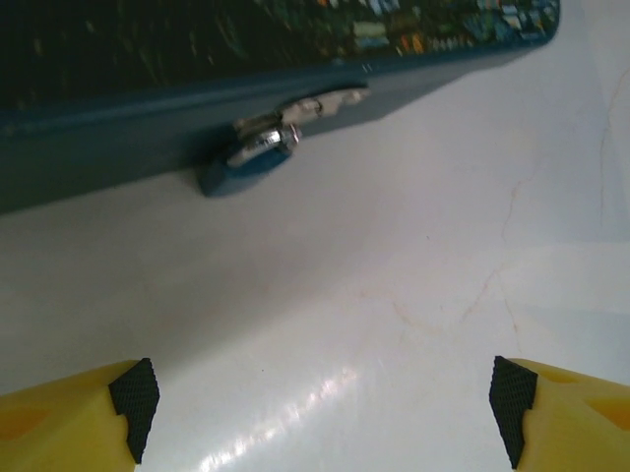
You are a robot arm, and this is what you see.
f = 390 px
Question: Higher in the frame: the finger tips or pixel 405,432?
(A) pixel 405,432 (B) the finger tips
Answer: (B)

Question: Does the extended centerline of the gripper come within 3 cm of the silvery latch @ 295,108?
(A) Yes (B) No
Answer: (B)

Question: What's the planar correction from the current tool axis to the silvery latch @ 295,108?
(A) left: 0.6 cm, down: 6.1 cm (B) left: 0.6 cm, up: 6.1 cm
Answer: (B)

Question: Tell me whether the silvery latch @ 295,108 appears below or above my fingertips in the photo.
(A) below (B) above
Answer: (B)

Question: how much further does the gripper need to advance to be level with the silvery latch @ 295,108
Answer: 1.1 cm

